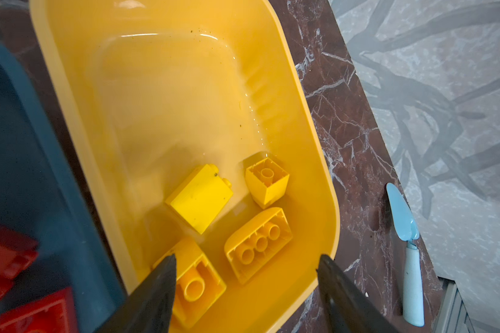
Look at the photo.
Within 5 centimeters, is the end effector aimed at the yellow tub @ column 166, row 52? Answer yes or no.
no
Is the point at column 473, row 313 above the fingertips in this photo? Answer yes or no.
no
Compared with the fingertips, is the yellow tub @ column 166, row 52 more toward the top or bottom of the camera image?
top
